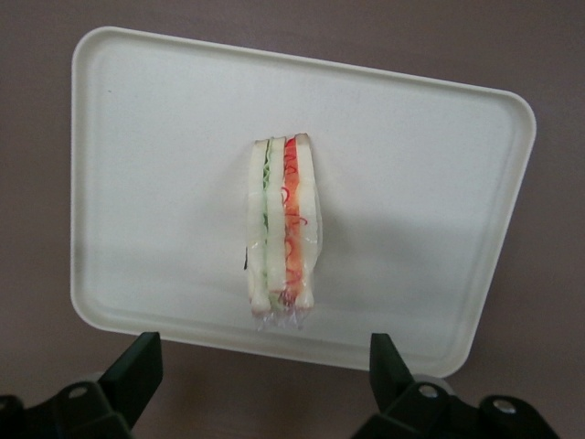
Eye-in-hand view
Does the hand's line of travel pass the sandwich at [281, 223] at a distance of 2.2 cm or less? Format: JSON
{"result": false}
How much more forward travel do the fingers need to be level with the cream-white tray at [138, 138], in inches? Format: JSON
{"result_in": 6.3}
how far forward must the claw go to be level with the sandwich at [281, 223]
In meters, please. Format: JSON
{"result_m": 0.093}
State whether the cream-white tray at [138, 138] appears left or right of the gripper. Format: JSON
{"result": "left"}
